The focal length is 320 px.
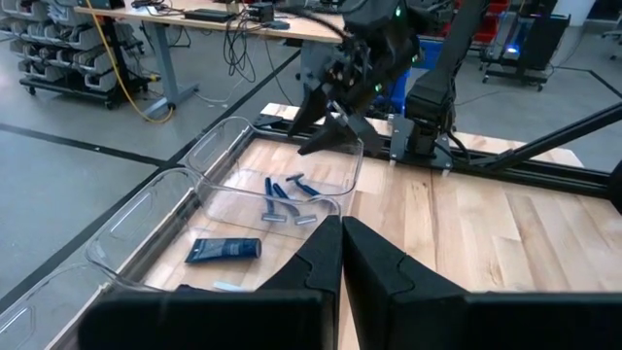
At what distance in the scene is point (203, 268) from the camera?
0.433m

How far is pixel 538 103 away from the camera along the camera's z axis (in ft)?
10.105

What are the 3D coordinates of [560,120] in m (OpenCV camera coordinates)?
(2.227, -0.520, 2.806)

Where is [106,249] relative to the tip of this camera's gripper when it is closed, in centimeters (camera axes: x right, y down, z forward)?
(-24.3, 6.1, 24.1)

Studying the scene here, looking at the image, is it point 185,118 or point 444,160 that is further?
point 185,118

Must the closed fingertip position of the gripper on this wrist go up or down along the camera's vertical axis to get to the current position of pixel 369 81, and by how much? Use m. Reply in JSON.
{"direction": "up", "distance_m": 0.140}

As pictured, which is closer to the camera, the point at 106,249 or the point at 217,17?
the point at 106,249

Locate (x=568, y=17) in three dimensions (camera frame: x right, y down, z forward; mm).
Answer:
(2516, -1579, 3076)

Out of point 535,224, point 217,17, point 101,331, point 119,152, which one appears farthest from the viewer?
point 119,152

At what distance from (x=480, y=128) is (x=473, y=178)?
90.07 inches

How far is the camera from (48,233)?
153.3 cm

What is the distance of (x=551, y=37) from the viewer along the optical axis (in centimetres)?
320.2

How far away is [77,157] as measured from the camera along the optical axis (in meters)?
2.025

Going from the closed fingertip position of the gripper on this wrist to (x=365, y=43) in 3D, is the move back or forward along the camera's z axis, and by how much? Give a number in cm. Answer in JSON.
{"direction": "forward", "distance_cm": 26.2}

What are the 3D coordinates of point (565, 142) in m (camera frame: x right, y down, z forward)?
(0.450, -0.063, 0.556)

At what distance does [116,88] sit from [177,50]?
1.458 metres

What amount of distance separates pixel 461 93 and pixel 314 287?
11.684ft

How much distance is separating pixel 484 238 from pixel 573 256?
0.132 m

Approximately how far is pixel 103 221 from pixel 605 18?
7.076 meters

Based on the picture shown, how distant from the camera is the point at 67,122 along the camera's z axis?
236.5cm

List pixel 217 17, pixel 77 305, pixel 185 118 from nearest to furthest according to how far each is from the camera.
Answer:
1. pixel 77 305
2. pixel 217 17
3. pixel 185 118

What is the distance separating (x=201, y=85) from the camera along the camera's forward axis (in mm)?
3024

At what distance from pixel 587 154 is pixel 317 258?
9.715 feet

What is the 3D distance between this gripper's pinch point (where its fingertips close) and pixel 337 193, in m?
0.458

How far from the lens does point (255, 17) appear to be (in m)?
1.914

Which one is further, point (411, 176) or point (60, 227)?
point (60, 227)

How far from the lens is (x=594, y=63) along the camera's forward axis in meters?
4.169
